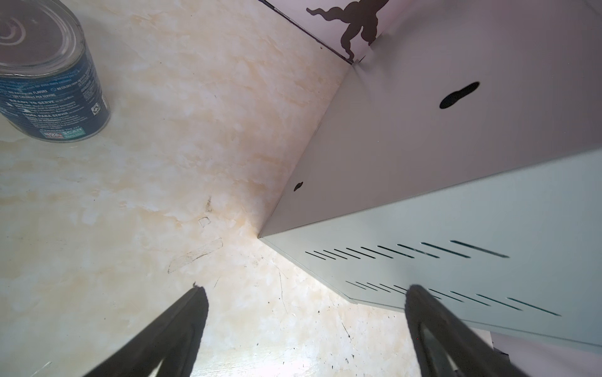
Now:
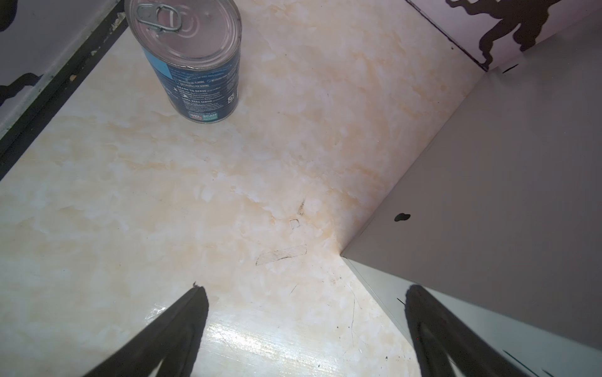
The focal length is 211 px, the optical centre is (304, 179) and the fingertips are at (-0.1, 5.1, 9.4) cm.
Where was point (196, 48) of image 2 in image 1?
[26, 56]
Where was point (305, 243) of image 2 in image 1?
[220, 236]
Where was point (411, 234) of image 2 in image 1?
[310, 195]
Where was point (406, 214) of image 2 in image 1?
[300, 182]
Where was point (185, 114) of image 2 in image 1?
[38, 135]
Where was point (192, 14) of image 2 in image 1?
[12, 20]
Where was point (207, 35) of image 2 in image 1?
[39, 41]
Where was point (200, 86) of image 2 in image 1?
[44, 97]
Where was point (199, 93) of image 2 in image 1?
[45, 105]
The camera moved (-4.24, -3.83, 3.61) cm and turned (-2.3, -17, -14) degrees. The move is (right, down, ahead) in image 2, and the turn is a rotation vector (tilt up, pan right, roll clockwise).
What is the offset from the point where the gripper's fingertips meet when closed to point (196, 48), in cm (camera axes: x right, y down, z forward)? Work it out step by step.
In image 1: (26, 56)
Lens distortion: small, but non-square pixels can throw off triangulation
Depth by eye: about 17.5 cm
Right of the camera: about -9.0 cm
Down from the camera: about -10.1 cm
Offset = (right, down, depth) - fingertips = (-9.0, -10.1, 17.5) - (-0.1, 5.1, 9.4) = (-8.9, -15.2, 8.1) cm
Between the fingers? no
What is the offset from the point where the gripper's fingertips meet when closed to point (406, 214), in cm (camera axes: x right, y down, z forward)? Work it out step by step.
In image 1: (300, 182)
Lens distortion: small
With the camera's turn undone = (300, 182) rotated by (2.3, 17, 14) degrees = (364, 180)
Shift in x = 364 - 406 = -42 px
Pixels from centre = 364 - 304 = 60 px
Depth = (focal length * move right - pixels from centre * move ahead) / shift = (211 * (-4.24) - 60 * 3.61) / (-42) = (-894.64 - 216.6) / (-42) = -1111.24 / (-42) = 26.5 cm
Right of the camera: about 12.7 cm
Down from the camera: about 4.1 cm
Offset = (right, down, depth) - fingertips = (12.7, 4.1, 26.5) - (-0.1, 5.1, 9.4) = (12.8, -1.0, 17.1) cm
Between the fingers? no
